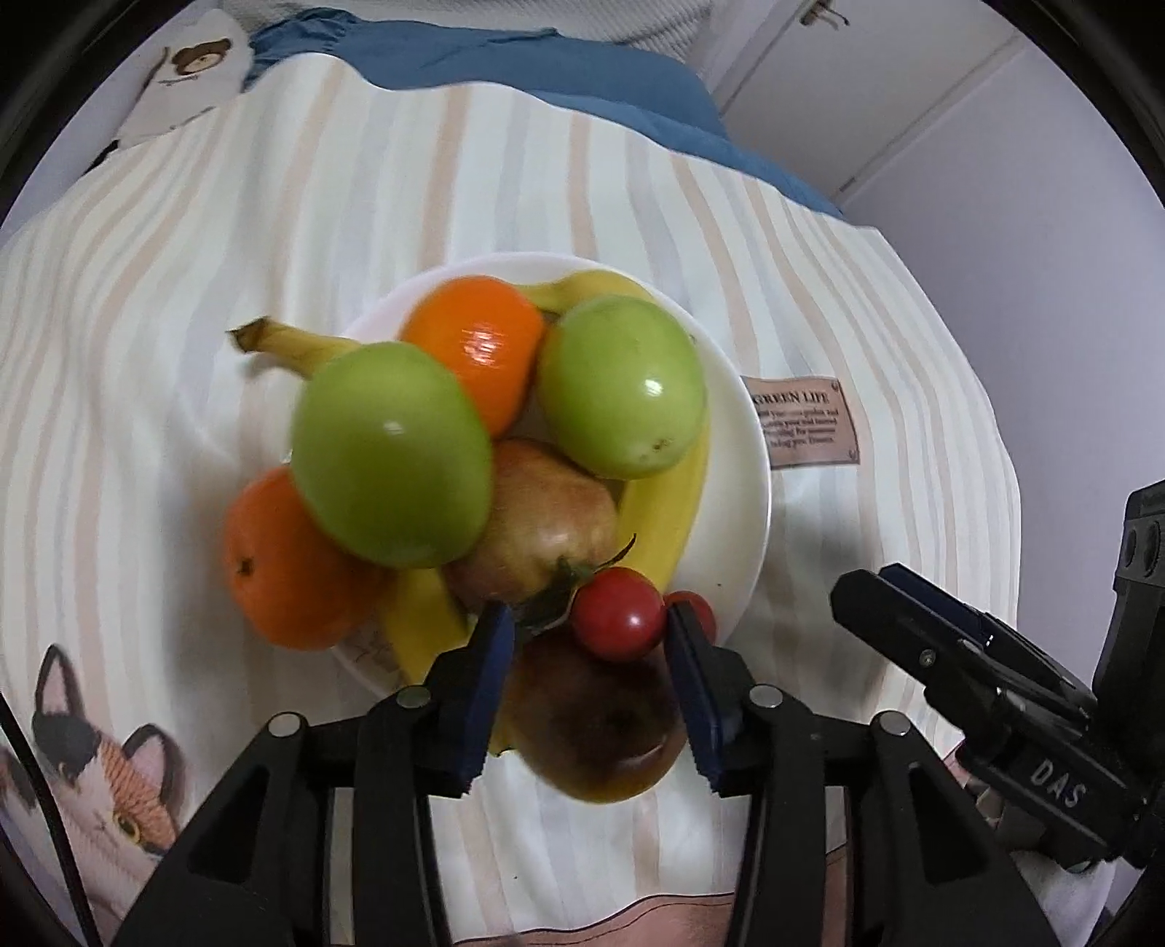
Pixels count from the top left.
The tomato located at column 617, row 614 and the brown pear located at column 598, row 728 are 3.4 centimeters apart.
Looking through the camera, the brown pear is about 10.7 centimeters away.
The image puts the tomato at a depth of 10.5 centimeters.
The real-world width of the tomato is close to 2.4 centimeters.
